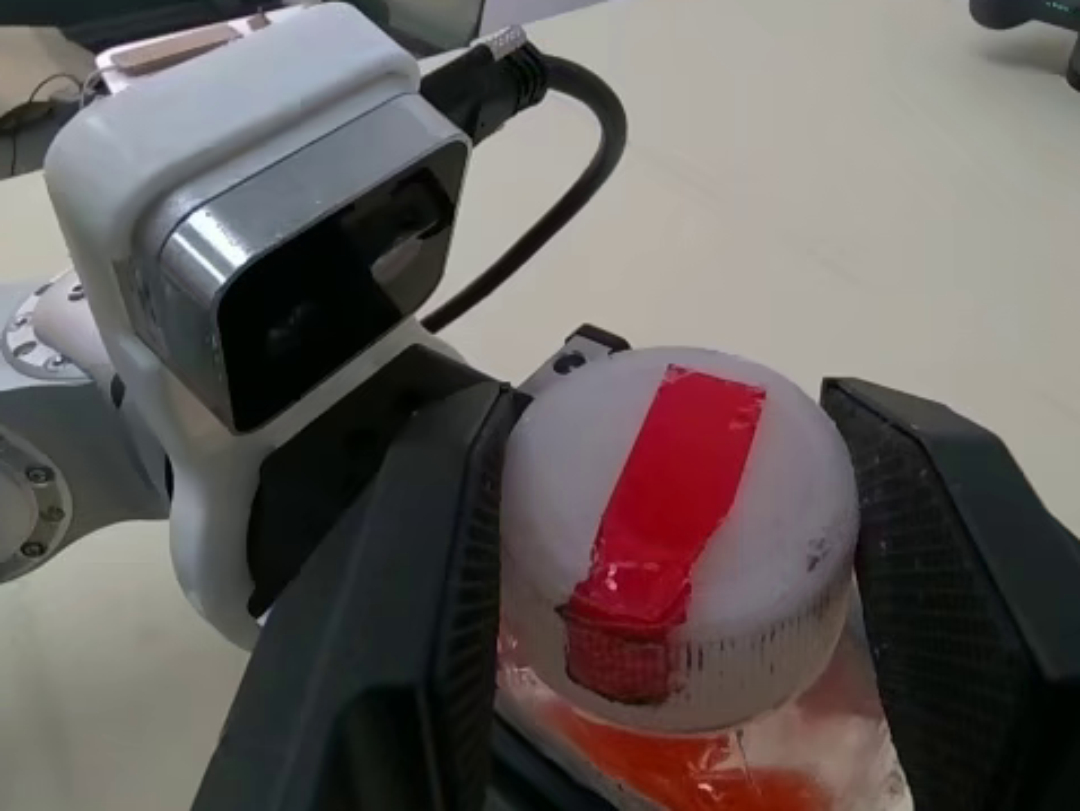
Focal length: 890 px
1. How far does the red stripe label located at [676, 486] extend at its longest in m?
Based on the photo, the length of the red stripe label located at [676, 486] is estimated at 0.034 meters.
